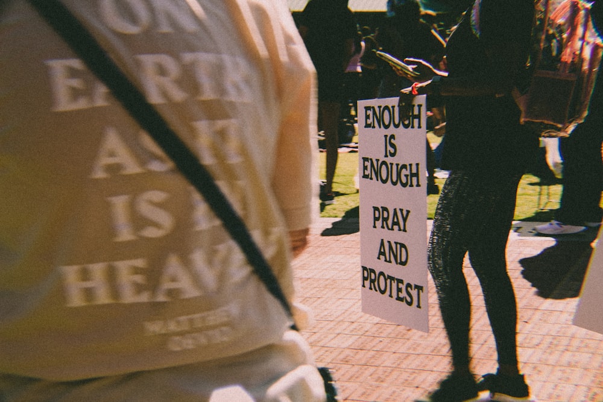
1. Actual length of the white protest sign at (394, 211), please.
Probably 2.5 ft.
